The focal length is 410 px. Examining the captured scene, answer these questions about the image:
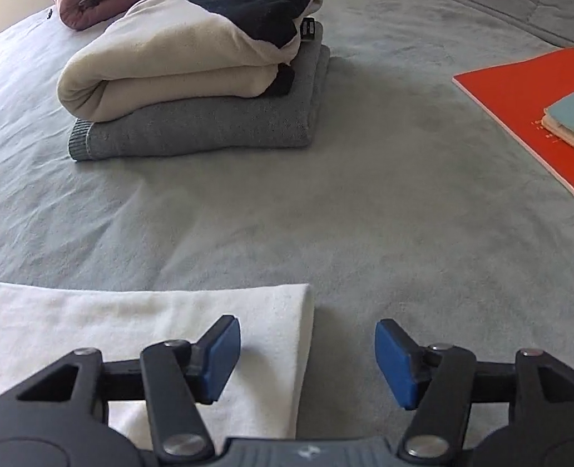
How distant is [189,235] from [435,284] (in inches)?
5.27

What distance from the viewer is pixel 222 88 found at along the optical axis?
25.6 centimetres

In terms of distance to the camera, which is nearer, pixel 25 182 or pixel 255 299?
pixel 255 299

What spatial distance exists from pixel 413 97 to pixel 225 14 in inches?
5.92

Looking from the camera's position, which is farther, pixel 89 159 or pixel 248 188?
pixel 89 159

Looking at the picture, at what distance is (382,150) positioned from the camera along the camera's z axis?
253mm

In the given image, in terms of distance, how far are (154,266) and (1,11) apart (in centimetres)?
238.9

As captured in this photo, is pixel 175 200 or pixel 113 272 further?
pixel 175 200

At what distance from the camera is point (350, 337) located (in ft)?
0.555

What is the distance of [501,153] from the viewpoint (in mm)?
235

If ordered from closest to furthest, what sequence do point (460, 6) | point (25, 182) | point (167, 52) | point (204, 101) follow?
point (167, 52)
point (204, 101)
point (25, 182)
point (460, 6)

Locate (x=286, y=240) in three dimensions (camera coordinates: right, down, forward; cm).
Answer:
(0.0, 0.3, 21.4)

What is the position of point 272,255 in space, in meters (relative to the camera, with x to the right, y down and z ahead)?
(-0.007, 0.011, 0.209)

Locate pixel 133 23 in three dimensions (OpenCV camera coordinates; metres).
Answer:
(-0.125, -0.167, 0.285)

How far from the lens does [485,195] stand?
0.213 metres

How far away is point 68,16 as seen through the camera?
25.41 inches

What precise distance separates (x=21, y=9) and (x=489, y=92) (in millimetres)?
2401

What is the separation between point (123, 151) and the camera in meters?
0.292

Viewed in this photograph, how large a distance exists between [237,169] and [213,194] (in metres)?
0.026

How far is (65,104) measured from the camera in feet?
0.927

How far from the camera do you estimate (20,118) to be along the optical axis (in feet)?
1.336

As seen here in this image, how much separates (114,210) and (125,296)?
0.086 metres

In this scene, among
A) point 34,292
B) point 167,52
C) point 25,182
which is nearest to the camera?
point 34,292
